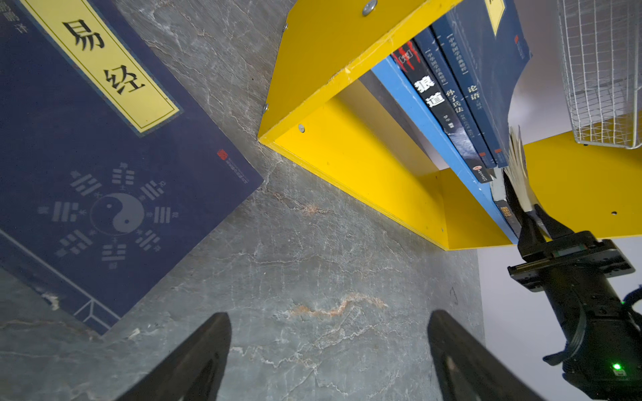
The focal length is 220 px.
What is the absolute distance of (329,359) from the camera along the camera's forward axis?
237mm

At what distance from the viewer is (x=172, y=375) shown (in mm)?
62

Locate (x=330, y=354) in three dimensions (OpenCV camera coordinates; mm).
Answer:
(5, 156, 239)

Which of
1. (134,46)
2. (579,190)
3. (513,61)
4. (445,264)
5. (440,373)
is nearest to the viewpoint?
(440,373)

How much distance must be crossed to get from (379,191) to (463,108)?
0.19 metres

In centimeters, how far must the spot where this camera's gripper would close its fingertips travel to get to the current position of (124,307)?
12.3

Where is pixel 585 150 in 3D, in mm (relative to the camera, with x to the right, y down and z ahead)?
(483, -81, 418)

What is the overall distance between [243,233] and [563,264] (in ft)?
1.19

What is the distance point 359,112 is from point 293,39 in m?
0.15

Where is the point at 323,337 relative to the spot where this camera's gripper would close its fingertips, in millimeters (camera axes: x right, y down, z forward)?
(-1, 87, 144)

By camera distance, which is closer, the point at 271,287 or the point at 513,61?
the point at 271,287

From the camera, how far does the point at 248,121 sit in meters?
0.23

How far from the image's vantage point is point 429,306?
0.42 meters

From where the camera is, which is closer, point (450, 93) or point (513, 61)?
point (450, 93)

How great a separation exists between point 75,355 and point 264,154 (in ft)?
0.59

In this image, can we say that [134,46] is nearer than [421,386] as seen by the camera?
Yes

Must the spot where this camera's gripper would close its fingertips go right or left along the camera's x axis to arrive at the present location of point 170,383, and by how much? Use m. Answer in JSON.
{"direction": "left", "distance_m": 0.041}

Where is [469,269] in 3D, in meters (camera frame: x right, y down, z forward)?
(0.418, 0.194, 0.652)

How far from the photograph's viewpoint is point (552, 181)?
1.434 feet

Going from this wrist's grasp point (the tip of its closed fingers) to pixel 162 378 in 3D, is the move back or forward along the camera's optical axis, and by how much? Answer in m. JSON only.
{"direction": "back", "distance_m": 0.033}

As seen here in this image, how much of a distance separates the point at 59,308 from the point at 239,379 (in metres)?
0.12

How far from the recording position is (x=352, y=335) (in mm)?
269

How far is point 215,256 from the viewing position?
7.12 inches

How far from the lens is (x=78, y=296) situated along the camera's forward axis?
0.12 meters

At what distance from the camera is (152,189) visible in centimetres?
15.2

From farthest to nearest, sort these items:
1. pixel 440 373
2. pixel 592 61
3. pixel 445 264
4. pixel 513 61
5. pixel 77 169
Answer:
pixel 445 264, pixel 592 61, pixel 513 61, pixel 77 169, pixel 440 373

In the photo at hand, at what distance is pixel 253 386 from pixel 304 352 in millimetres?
53
